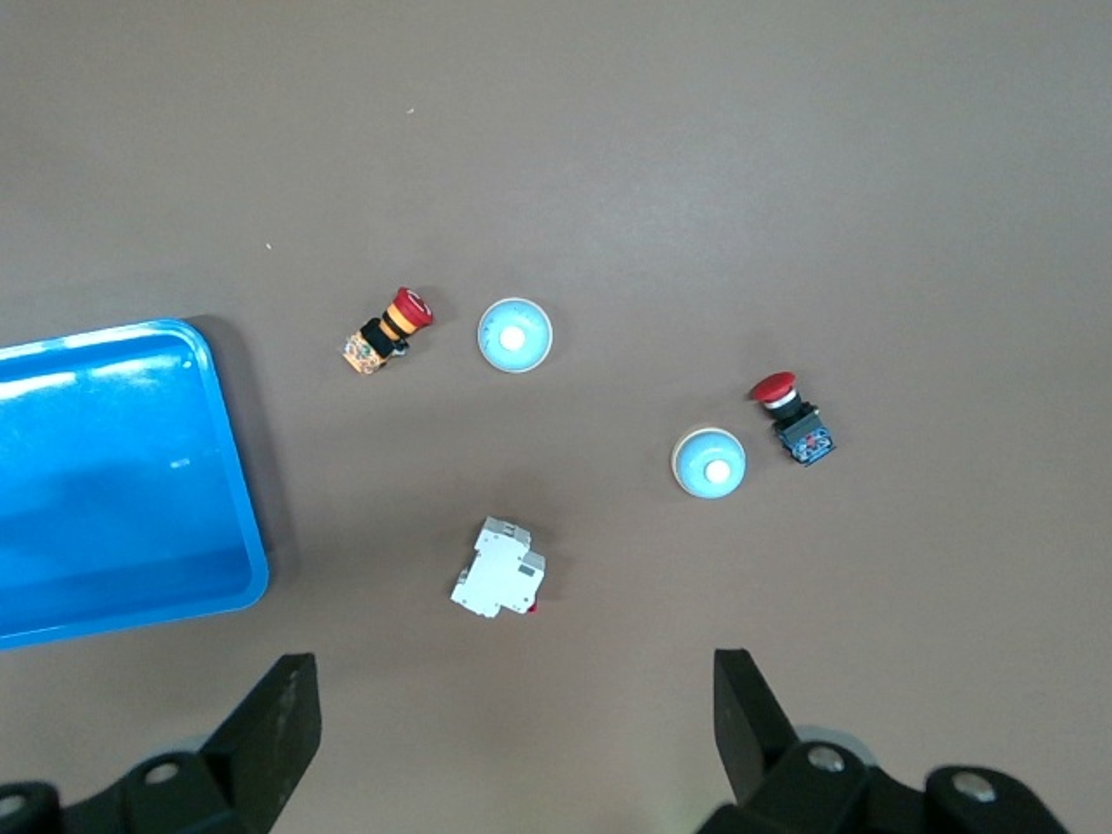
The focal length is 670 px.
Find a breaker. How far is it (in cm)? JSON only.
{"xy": [499, 570], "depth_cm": 59.1}
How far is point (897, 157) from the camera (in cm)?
55.9
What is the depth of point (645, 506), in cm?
61.5
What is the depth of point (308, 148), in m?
0.560
